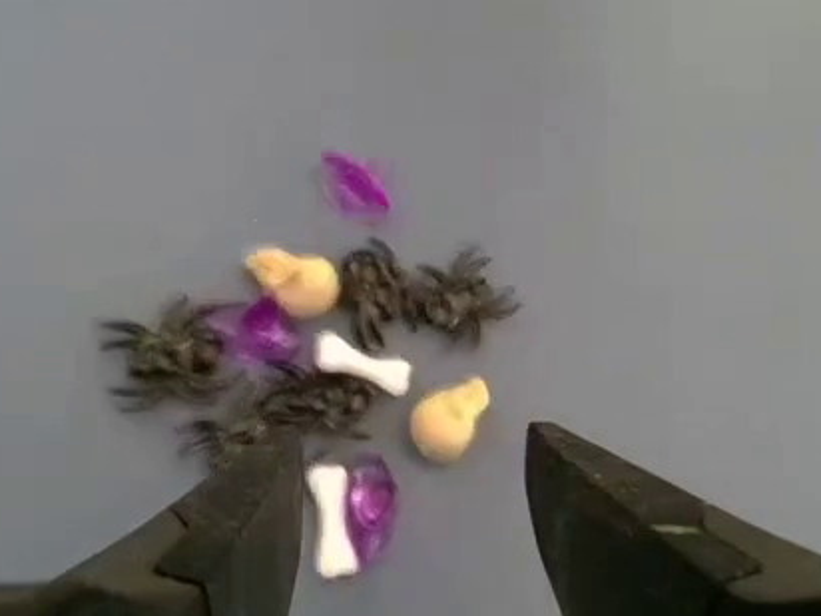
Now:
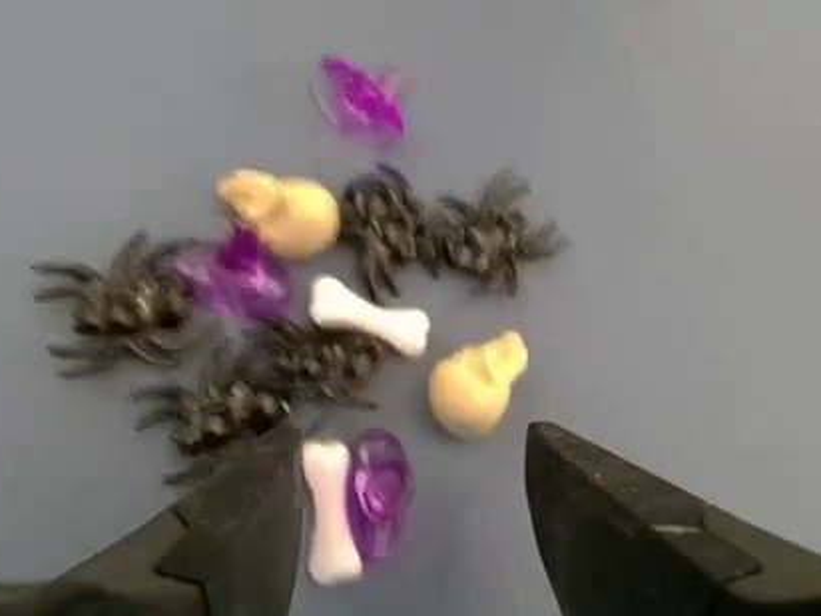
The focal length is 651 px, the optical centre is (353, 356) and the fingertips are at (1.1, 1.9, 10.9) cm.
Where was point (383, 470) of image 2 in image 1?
[376, 488]
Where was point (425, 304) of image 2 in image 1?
[407, 353]
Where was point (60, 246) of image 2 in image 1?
[115, 306]
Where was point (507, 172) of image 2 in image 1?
[474, 248]
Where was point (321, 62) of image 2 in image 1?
[323, 156]
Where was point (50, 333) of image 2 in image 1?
[109, 377]
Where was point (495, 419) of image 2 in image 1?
[463, 448]
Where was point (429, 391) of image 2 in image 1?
[411, 425]
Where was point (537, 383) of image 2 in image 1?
[498, 419]
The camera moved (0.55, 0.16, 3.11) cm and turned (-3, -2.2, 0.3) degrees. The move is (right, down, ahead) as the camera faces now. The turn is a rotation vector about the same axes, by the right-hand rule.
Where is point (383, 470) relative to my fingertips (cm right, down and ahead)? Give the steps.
Same point in image 1: (376, 488)
Lens distortion: small
With the camera's turn undone = (376, 488) rotated by (3, 2.2, -0.3) degrees = (401, 453)
Shift in x = 401 - 383 = 18 px
Pixels from centre = 401 - 353 = 48 px
Depth = (focal length · move right - pixels from centre · move ahead) / shift = (651 · 0.55 - 48 · 3.11) / 18 = (358.05 - 149.28) / 18 = 208.77 / 18 = 11.6 cm
Right of the camera = (x - centre x) · depth / focal length = (383 - 353) · 11.6 / 651 = 0.5 cm
Down from the camera = (y - centre y) · depth / focal length = (470 - 356) · 11.6 / 651 = 2.0 cm
Offset = (right, down, depth) - fingertips = (0.5, 2.0, 11.6) - (1.1, 1.9, 10.9) = (-0.6, 0.1, 0.7) cm
Between the fingers? maybe
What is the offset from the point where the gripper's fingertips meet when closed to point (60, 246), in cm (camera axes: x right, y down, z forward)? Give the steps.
Same point in image 1: (115, 306)
Lens distortion: small
With the camera's turn undone = (115, 306) rotated by (3, 2.2, -0.3) degrees = (141, 274)
Shift in x = 141 - 60 = 81 px
Pixels from centre = 141 - 353 = -212 px
Depth = (focal length · move right - pixels from centre · move ahead) / shift = (651 · 0.55 - (-212) · 3.11) / 81 = (358.05 - (-659.32)) / 81 = 1017.37 / 81 = 12.6 cm
Right of the camera = (x - centre x) · depth / focal length = (60 - 353) · 12.6 / 651 = -5.7 cm
Down from the camera = (y - centre y) · depth / focal length = (246 - 356) · 12.6 / 651 = -2.1 cm
Offset = (right, down, depth) - fingertips = (-5.7, -2.1, 12.6) - (1.1, 1.9, 10.9) = (-6.8, -4.0, 1.7) cm
Between the fingers? no
